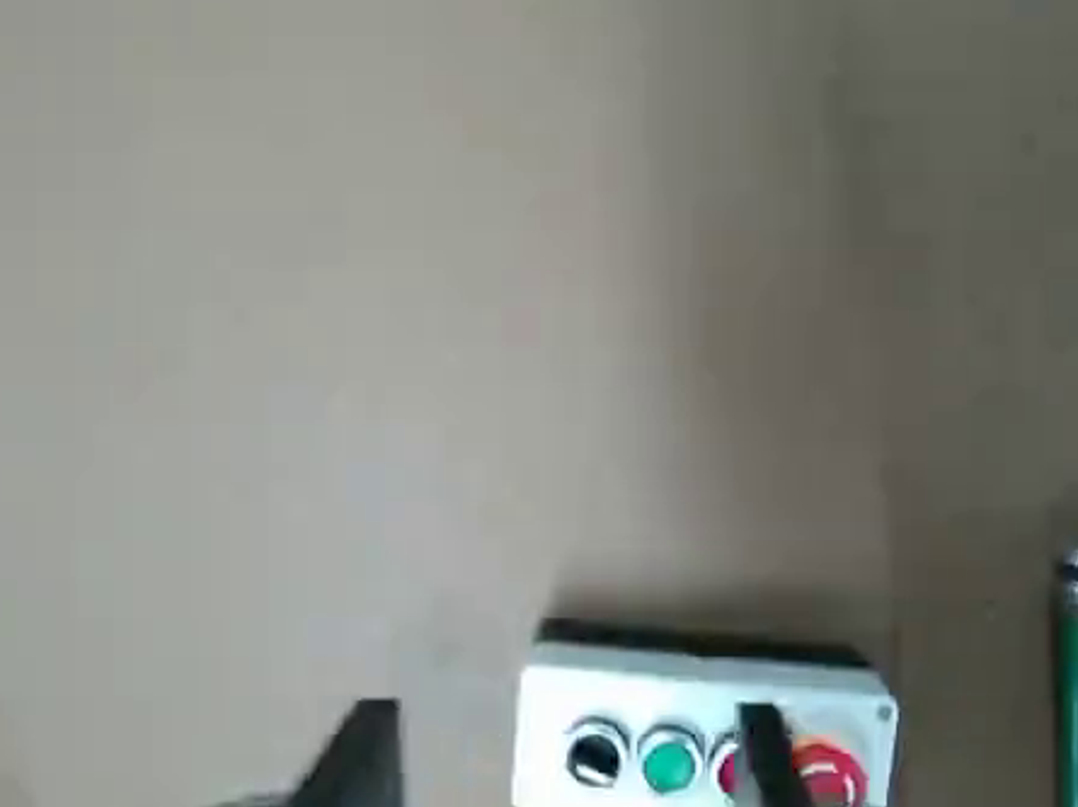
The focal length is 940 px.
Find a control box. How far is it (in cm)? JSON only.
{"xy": [703, 728], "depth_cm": 42.1}
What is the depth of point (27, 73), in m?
0.451
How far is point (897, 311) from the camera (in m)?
0.464
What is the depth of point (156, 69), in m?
0.451
